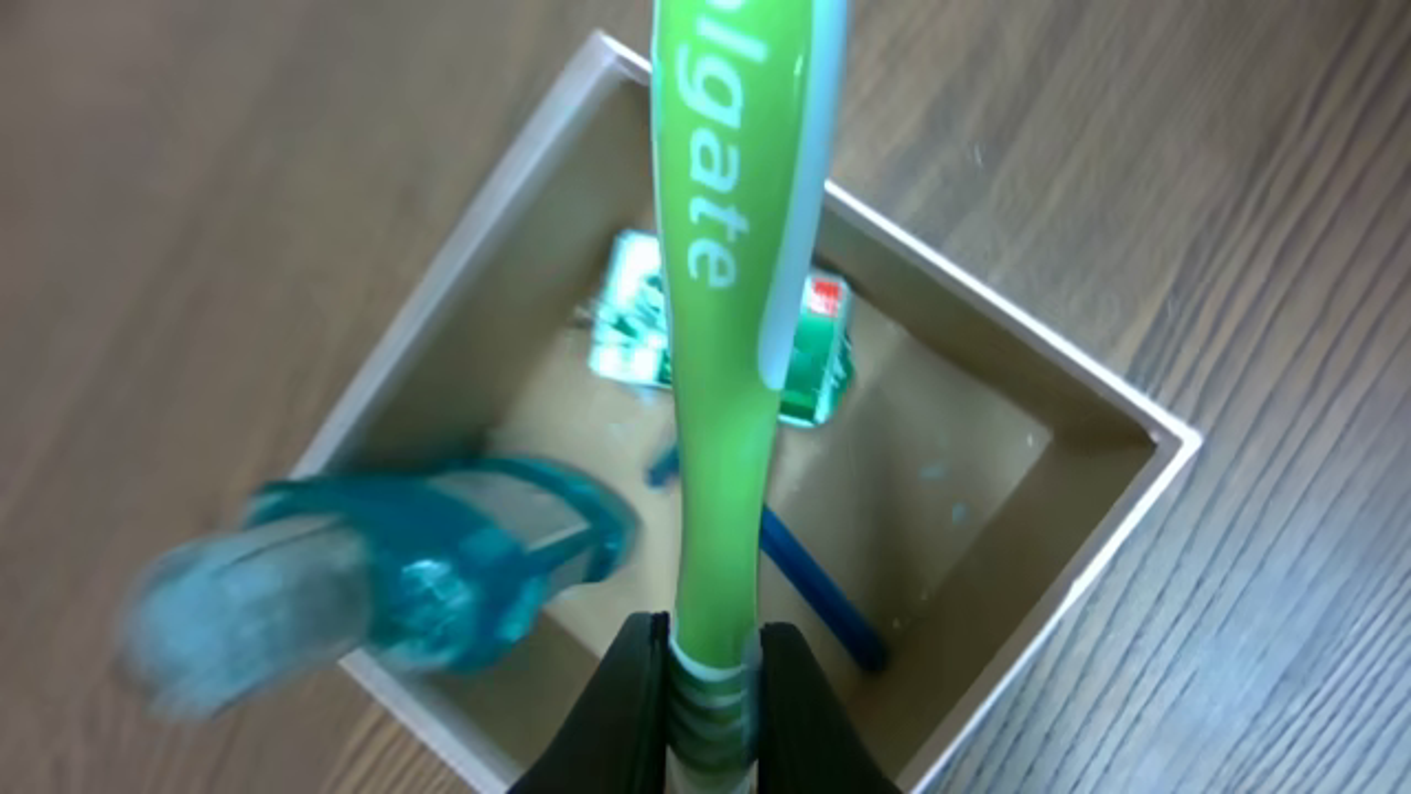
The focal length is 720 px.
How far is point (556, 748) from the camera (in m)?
0.061
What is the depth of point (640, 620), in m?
0.090
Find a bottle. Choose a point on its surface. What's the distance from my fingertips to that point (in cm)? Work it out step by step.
Where the fingertips would meet: at (701, 653), depth ≈ 9.5 cm
Bottle: at (404, 565), depth ≈ 16.4 cm
Ahead = object depth - fingertip depth = 16.4 - 9.5 = 6.9 cm
Right of the fingertips ≈ -6.9 cm
Down from the fingertips ≈ 0.4 cm
Total distance = √(ahead² + right² + down²) = √(6.9² + (-6.9)² + 0.4²) = 9.8 cm
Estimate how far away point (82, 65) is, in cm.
34.8
